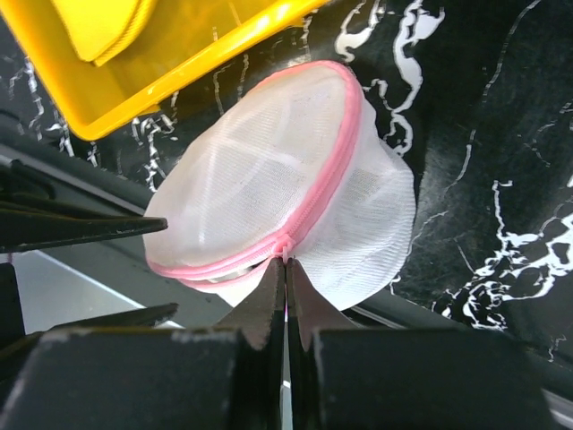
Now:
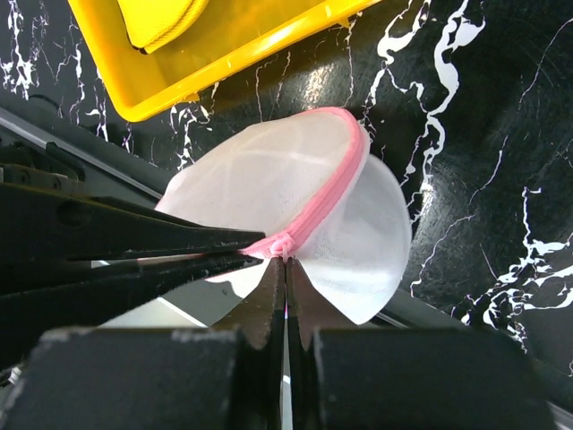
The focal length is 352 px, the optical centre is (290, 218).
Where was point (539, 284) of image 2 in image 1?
[516, 275]
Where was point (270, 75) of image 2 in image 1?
[229, 80]
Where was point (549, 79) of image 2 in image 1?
[512, 69]
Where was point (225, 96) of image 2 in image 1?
[187, 103]
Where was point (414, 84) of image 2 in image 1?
[377, 81]
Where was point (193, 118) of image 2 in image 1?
[157, 128]
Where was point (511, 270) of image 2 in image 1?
[488, 264]
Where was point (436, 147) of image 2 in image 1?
[404, 145]
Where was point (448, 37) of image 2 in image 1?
[406, 30]
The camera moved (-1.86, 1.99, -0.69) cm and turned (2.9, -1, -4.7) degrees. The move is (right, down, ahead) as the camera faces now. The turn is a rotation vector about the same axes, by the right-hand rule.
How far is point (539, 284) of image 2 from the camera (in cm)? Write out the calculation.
In image 1: (516, 275)
Lens distortion: small
Corrected for the turn = (516, 275) rotated by (-2.9, 1, 4.7) degrees = (521, 313)
Parallax in y = 313 − 284 = 29 px
Pixels from centre = 313 − 218 = 95 px
Depth = (focal length × move down − pixels from centre × move ahead) ÷ parallax = (352 × 1.99 − 95 × (-0.69)) ÷ 29 = (700.48 − (-65.55)) ÷ 29 = 766.03 ÷ 29 = 26.4 cm
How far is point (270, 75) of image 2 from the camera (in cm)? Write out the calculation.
In image 1: (229, 80)
Lens distortion: small
Corrected for the turn = (229, 80) rotated by (-2.9, 1, 4.7) degrees = (247, 96)
Parallax in x = 247 − 270 = -23 px
Pixels from centre = 247 − 290 = -43 px
Depth = (focal length × move right − pixels from centre × move ahead) ÷ parallax = (352 × (-1.86) − (-43) × (-0.69)) ÷ (-23) = (-654.72 − 29.67) ÷ (-23) = -684.39 ÷ (-23) = 29.8 cm
